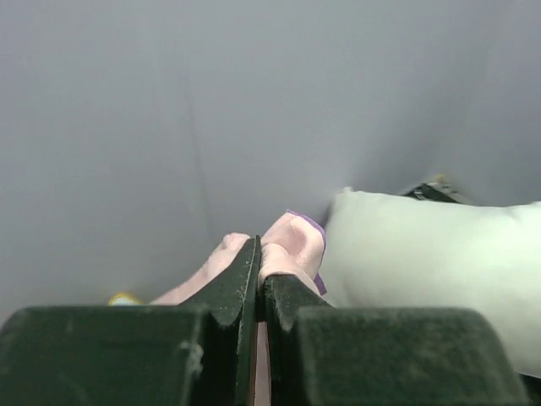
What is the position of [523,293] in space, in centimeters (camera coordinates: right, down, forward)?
(38.8, 13.1, 49.0)

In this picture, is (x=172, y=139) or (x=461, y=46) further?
(x=461, y=46)

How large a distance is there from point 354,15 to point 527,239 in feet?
1.522

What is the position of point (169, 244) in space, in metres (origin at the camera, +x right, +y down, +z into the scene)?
(-0.177, 0.072, 0.618)

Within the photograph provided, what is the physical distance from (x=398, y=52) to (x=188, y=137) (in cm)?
46.8

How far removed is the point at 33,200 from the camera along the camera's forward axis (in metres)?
0.448

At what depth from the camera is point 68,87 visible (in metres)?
0.403

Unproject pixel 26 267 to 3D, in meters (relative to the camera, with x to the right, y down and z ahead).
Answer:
(-0.357, 0.094, 0.492)

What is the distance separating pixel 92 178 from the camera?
47.7 cm

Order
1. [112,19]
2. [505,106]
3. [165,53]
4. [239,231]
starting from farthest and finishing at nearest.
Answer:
1. [505,106]
2. [239,231]
3. [165,53]
4. [112,19]

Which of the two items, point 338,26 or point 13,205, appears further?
point 338,26

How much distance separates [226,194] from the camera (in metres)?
0.629

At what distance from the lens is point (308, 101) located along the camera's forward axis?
618 mm

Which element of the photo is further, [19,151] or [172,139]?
[172,139]

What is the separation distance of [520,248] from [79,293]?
2.386 feet

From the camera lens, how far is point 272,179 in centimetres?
67.4

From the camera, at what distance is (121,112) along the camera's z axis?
45.2 centimetres

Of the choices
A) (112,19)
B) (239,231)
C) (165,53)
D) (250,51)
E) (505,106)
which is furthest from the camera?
(505,106)

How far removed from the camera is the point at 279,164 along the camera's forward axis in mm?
663

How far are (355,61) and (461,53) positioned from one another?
0.347 meters

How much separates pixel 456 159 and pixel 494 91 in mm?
221

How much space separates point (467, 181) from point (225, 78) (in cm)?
84.0

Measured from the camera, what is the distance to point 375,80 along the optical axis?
0.681 metres
